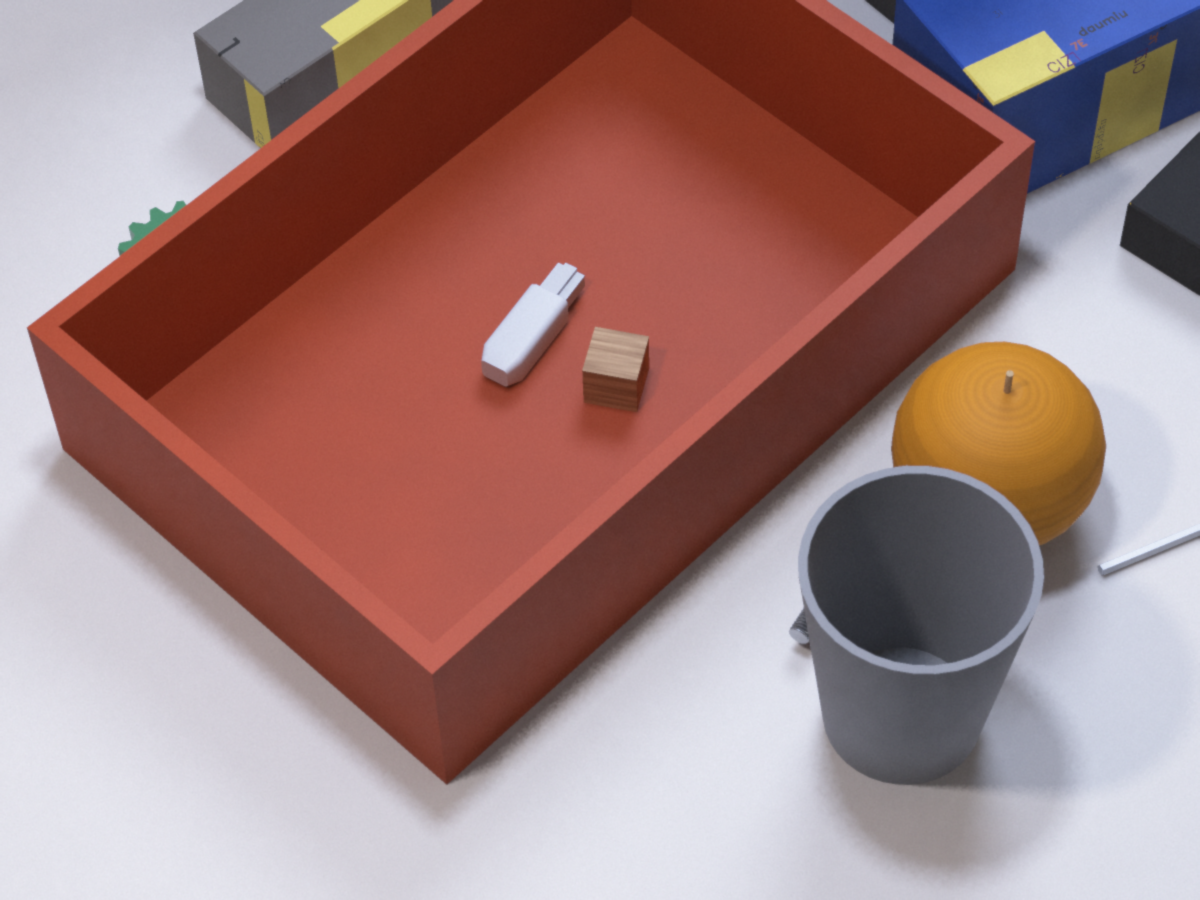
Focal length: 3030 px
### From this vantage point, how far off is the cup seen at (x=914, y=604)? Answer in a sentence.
I'd estimate 1.025 meters.

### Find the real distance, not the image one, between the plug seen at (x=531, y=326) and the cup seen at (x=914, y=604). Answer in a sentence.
I get 0.183 meters.

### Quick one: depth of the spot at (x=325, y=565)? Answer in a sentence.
Its depth is about 0.984 meters.

